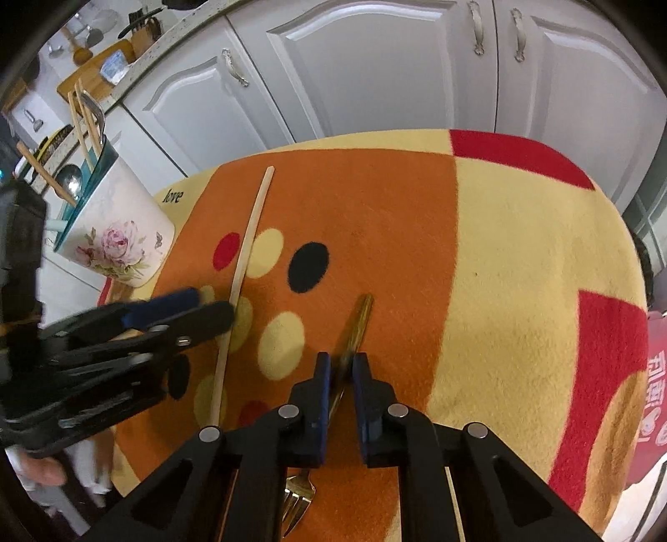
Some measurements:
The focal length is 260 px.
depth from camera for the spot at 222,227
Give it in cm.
Approximately 20.9 cm.
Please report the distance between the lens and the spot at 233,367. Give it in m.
Approximately 0.150 m.
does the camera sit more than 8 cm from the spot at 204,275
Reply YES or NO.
YES.
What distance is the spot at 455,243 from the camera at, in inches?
Approximately 5.4 in.
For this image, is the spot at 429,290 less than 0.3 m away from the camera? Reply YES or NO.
YES.
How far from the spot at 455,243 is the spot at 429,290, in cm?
Approximately 3.5 cm.
